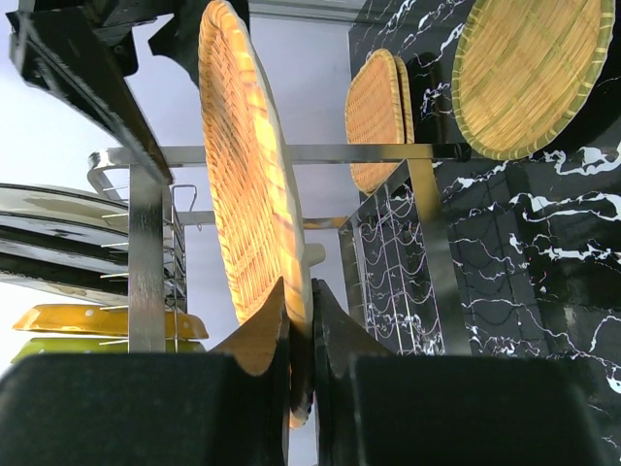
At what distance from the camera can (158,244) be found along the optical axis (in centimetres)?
34.5

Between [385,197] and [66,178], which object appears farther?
[66,178]

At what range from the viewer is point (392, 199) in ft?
2.079

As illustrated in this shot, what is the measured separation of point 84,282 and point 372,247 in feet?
1.494

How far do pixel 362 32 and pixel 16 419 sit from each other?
80.7 cm

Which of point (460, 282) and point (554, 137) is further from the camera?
point (460, 282)

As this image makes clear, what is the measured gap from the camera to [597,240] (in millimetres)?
294

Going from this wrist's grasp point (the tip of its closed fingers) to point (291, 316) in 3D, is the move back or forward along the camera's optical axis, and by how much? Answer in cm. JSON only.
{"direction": "back", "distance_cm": 5.0}

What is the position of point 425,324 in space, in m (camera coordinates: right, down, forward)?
(0.166, 0.129, 0.553)

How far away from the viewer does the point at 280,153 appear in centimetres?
9.4

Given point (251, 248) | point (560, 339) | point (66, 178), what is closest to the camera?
point (251, 248)

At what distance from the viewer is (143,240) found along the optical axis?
1.124 feet

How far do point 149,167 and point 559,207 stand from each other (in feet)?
1.069

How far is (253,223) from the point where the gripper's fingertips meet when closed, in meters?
0.053

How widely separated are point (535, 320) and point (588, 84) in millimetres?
209

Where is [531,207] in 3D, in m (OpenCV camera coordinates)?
(0.207, -0.028, 0.355)

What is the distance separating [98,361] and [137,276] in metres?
0.330

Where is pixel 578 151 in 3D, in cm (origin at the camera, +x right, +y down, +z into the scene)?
(21.8, -6.9, 30.5)

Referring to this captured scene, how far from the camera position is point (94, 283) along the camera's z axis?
13.55 inches

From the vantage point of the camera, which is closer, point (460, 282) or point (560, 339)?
point (560, 339)

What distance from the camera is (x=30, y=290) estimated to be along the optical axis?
63.7cm

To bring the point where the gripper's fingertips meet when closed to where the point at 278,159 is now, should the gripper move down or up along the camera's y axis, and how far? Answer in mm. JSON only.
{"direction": "up", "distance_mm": 38}

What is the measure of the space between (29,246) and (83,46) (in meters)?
0.262

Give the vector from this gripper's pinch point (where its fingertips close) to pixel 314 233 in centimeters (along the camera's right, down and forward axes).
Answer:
(0.8, -2.6, 60.6)

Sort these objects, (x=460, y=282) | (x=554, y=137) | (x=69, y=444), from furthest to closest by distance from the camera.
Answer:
(x=460, y=282) > (x=554, y=137) > (x=69, y=444)

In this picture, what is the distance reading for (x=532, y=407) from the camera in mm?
31

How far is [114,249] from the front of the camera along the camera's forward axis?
35.5 centimetres
